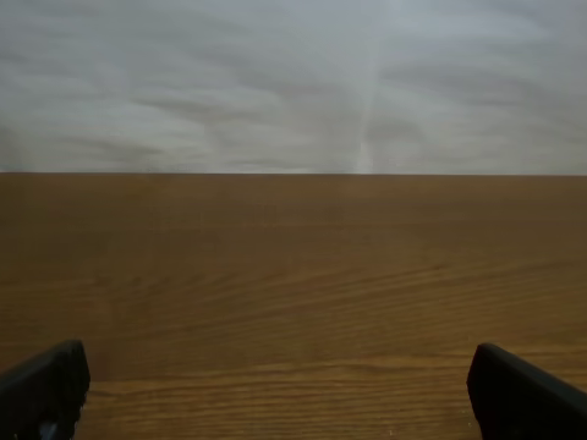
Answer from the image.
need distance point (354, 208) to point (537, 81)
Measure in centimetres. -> 39.2 cm
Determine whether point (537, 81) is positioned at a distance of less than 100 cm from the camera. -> yes
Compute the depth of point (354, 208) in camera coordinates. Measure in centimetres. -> 55.8 cm
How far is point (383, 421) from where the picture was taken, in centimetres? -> 27.7 cm
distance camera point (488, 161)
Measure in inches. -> 28.4 in
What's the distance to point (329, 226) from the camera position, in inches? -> 20.1 in
